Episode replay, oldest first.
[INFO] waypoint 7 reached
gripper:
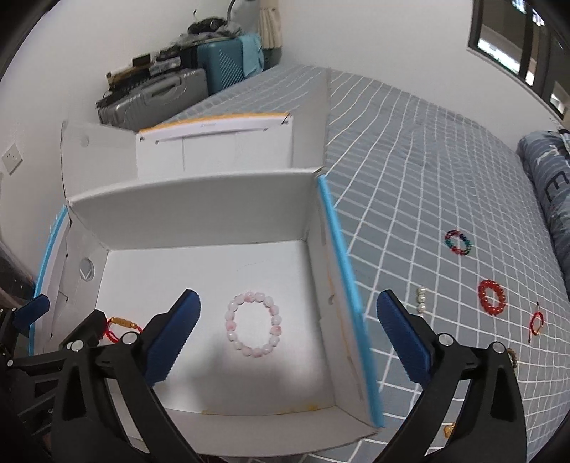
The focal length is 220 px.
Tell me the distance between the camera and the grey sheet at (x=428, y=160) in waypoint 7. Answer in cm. The range from the camera to the grey sheet at (x=428, y=160) in waypoint 7 is 52.9 cm.
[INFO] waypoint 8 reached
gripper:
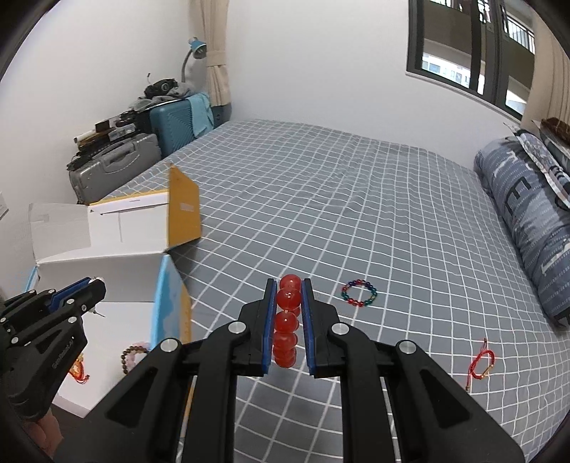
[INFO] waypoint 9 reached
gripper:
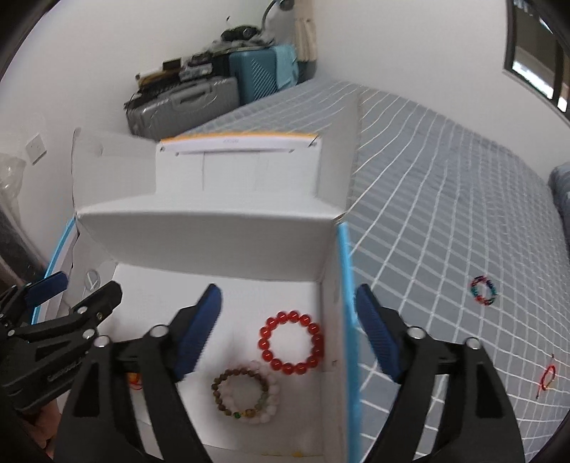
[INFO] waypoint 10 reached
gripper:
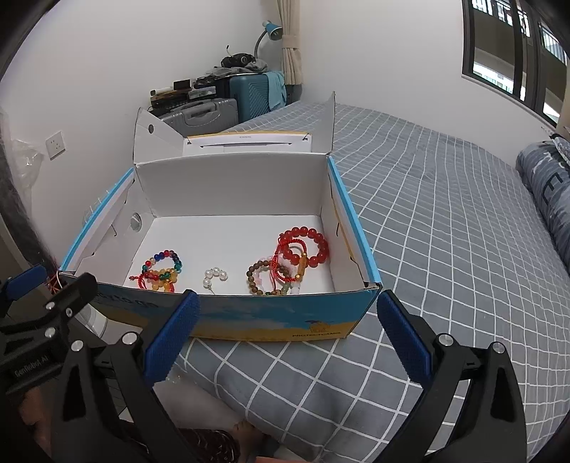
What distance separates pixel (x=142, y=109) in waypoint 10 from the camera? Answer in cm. Pixel (x=142, y=109) in waypoint 10 sits 30.2 cm from the camera.
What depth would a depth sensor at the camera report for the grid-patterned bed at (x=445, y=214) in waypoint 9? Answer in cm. The camera depth at the grid-patterned bed at (x=445, y=214) in waypoint 9 is 39.8 cm.
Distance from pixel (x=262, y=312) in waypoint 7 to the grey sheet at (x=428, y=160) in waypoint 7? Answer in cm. A straight line from the grey sheet at (x=428, y=160) in waypoint 7 to pixel (x=262, y=312) in waypoint 7 would be 60.0 cm long.
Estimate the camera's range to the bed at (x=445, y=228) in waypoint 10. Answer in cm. The bed at (x=445, y=228) in waypoint 10 is at a depth of 40.1 cm.
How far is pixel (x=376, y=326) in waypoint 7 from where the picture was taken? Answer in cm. Looking through the camera, pixel (x=376, y=326) in waypoint 7 is about 24.0 cm away.
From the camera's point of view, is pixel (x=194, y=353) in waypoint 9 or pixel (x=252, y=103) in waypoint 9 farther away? Of pixel (x=252, y=103) in waypoint 9 and pixel (x=194, y=353) in waypoint 9, the one with the larger depth is pixel (x=252, y=103) in waypoint 9.
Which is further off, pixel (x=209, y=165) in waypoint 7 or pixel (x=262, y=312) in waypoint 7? Seen from the camera, of pixel (x=209, y=165) in waypoint 7 and pixel (x=262, y=312) in waypoint 7 the further one is pixel (x=209, y=165) in waypoint 7.
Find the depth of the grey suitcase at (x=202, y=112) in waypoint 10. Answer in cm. The image puts the grey suitcase at (x=202, y=112) in waypoint 10 at a depth of 81.7 cm.
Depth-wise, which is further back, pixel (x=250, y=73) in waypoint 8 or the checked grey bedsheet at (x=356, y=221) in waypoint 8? Comparing pixel (x=250, y=73) in waypoint 8 with the checked grey bedsheet at (x=356, y=221) in waypoint 8, the object at greater depth is pixel (x=250, y=73) in waypoint 8.
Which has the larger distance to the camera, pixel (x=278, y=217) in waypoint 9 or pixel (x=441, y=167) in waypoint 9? Between pixel (x=278, y=217) in waypoint 9 and pixel (x=441, y=167) in waypoint 9, the greater distance from the camera belongs to pixel (x=441, y=167) in waypoint 9.
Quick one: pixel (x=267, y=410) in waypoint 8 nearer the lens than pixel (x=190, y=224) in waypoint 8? Yes
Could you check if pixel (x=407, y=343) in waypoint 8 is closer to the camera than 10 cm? Yes
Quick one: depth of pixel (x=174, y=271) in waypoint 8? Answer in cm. Pixel (x=174, y=271) in waypoint 8 is at a depth of 27.0 cm.
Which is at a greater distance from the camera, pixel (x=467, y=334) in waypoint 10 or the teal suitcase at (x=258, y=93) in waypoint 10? Between pixel (x=467, y=334) in waypoint 10 and the teal suitcase at (x=258, y=93) in waypoint 10, the object deeper in the scene is the teal suitcase at (x=258, y=93) in waypoint 10.
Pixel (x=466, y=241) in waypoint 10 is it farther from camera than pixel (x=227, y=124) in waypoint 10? No
